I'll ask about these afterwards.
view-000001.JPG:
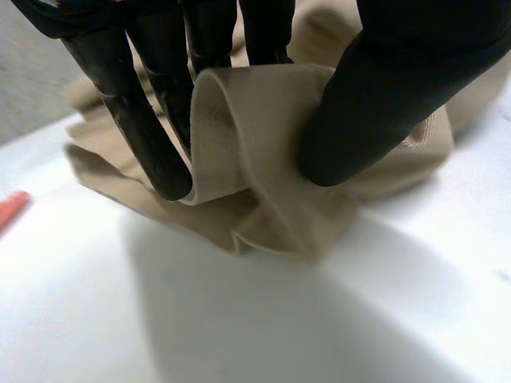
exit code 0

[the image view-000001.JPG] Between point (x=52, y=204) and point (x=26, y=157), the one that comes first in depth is point (x=52, y=204).
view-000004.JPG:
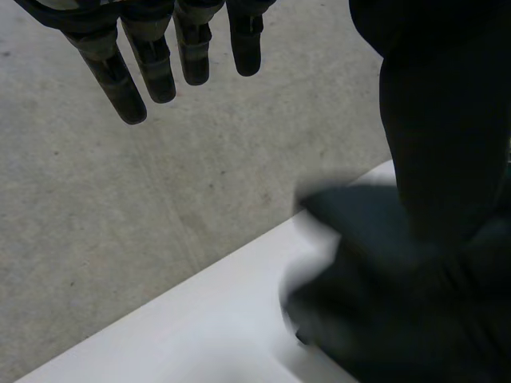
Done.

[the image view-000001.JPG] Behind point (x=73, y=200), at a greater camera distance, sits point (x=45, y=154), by 0.14 m.
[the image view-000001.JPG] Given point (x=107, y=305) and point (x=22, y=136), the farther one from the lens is point (x=22, y=136).
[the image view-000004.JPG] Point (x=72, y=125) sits 0.55 m from the camera.
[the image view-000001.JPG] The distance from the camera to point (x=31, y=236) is 0.20 m.
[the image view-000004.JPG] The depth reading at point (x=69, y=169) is 0.54 m.
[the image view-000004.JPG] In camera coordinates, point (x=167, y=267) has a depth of 0.62 m.
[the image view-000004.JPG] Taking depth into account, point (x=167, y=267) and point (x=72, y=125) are 0.31 m apart.
